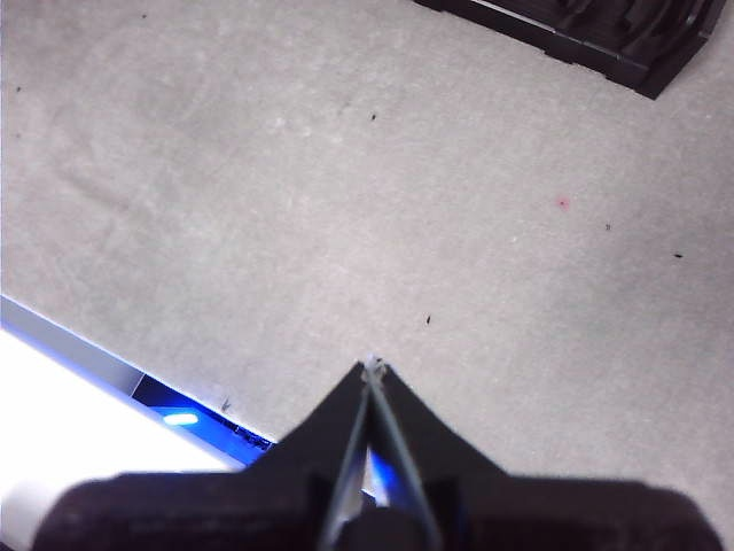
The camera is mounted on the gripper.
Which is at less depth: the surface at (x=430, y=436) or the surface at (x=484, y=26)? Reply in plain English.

The surface at (x=430, y=436) is nearer.

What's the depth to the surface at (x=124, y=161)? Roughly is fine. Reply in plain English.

The camera is 42 cm from the surface at (x=124, y=161).

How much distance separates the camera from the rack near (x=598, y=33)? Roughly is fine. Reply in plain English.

It's about 39 cm away.

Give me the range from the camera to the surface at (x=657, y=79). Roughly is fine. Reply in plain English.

Depth: 38 cm.

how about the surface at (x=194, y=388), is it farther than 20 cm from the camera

Yep.

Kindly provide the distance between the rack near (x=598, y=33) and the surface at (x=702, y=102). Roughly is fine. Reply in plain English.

It's about 9 cm.

